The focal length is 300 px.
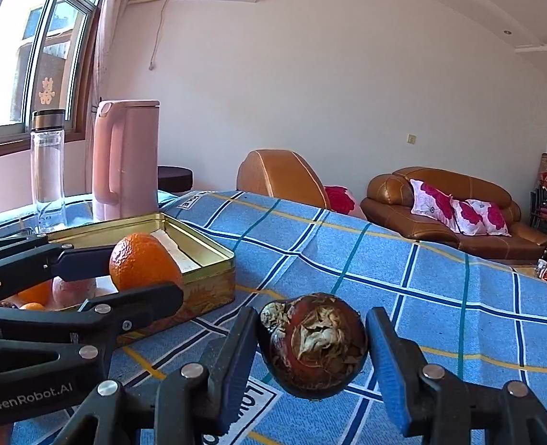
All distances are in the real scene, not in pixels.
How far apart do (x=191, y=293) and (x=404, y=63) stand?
3.003 metres

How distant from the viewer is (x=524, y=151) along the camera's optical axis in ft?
9.170

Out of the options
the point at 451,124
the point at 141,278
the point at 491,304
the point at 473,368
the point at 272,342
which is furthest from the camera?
the point at 451,124

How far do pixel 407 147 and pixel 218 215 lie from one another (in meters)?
2.702

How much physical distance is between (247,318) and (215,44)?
266.5 centimetres

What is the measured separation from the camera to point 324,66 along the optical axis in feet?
7.722

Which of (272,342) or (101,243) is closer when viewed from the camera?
(272,342)

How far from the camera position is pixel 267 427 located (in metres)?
0.162

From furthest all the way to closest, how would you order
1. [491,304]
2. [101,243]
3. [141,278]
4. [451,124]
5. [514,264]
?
[451,124], [514,264], [101,243], [491,304], [141,278]

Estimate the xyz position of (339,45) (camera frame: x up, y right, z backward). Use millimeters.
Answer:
(1631, 547, -2299)

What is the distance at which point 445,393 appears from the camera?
5.5cm

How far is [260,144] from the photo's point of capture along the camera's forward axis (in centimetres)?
252.7

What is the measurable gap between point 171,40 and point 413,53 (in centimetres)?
229.5

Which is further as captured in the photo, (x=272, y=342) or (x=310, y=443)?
(x=310, y=443)

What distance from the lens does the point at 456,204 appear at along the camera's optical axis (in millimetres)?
2230

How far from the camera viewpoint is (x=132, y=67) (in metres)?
2.149

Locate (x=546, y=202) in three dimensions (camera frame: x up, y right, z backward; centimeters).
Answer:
(30.8, 334.4, -246.3)

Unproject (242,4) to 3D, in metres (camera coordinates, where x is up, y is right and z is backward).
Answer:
(1.929, -0.339, -2.079)

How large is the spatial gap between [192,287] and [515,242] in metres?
2.989

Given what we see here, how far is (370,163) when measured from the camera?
8.780ft

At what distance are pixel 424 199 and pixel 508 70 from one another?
96.43 inches

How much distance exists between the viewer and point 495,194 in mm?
2580

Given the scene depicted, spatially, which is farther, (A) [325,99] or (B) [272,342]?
(A) [325,99]
